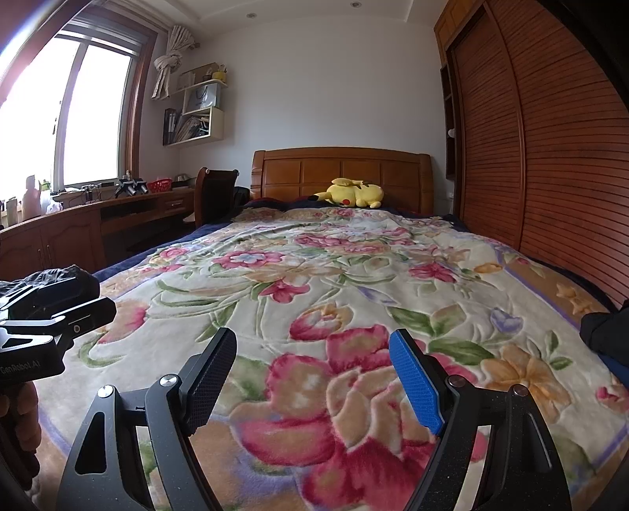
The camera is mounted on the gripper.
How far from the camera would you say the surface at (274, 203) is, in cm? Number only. 170.4
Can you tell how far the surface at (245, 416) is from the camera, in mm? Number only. 222
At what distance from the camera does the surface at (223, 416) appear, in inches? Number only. 8.6
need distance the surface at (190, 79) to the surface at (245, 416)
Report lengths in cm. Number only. 262.4
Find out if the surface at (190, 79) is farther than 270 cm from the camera no
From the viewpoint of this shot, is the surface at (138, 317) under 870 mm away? yes
